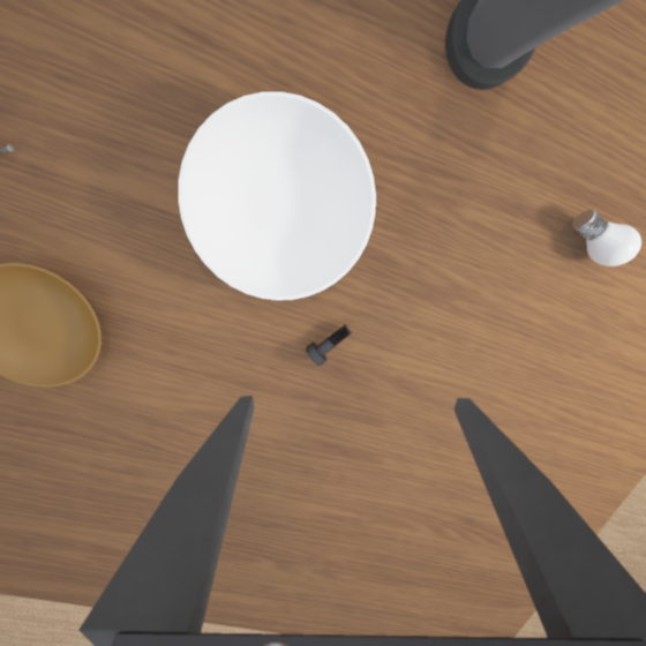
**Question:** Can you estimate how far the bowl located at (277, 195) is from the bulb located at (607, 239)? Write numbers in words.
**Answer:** thirty-eight centimetres

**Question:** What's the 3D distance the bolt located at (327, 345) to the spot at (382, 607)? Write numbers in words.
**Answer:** fifty-five centimetres

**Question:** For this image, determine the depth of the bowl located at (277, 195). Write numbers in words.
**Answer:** thirty-eight centimetres

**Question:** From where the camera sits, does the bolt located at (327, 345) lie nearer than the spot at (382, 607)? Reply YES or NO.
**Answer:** YES

